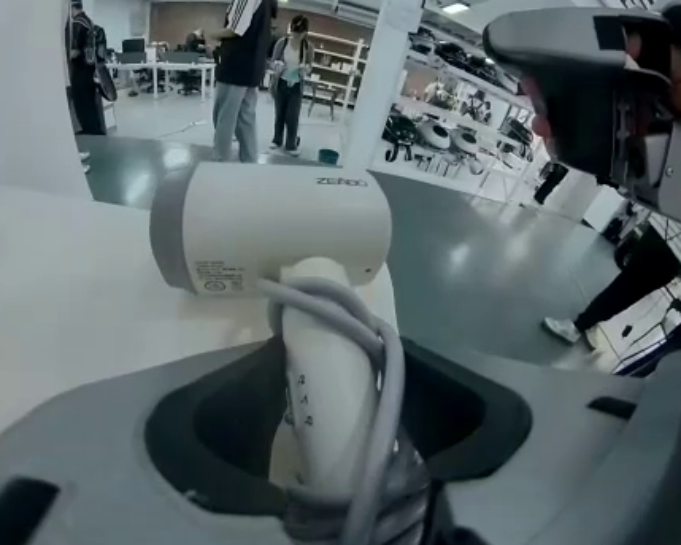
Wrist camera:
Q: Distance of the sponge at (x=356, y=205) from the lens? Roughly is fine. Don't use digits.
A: not in the image
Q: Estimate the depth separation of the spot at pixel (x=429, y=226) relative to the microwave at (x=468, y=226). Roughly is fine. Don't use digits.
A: microwave not found
